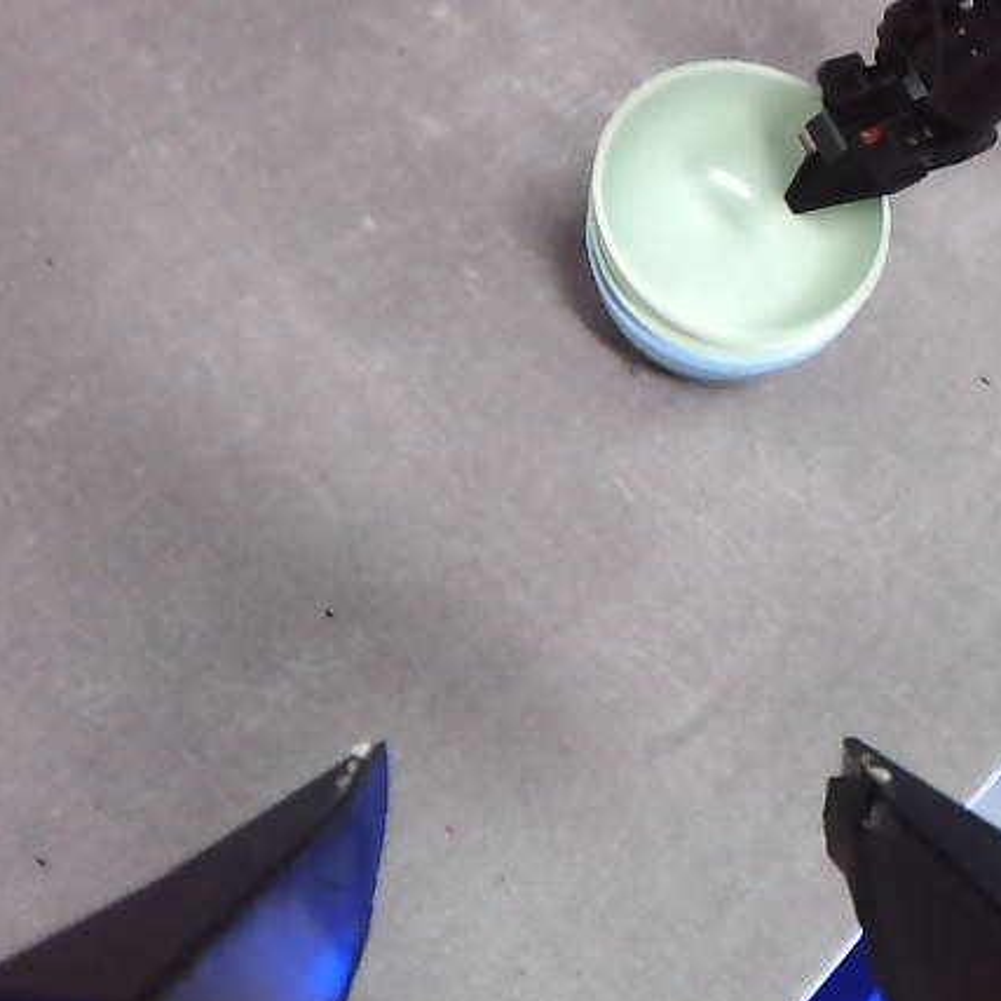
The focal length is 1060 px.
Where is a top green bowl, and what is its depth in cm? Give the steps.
Pixel: (697, 158)
Endpoints: (651, 79), (811, 338)
Apparent span = sqrt((811 - 651)^2 + (338 - 79)^2) = 304 px
Physical span: about 14.4 cm
Depth = focal length * physical span / apparent span = 1060 * 14.4 / 304 = 50.2 cm
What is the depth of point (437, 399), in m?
0.525
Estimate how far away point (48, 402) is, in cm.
50.7
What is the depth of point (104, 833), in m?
0.431
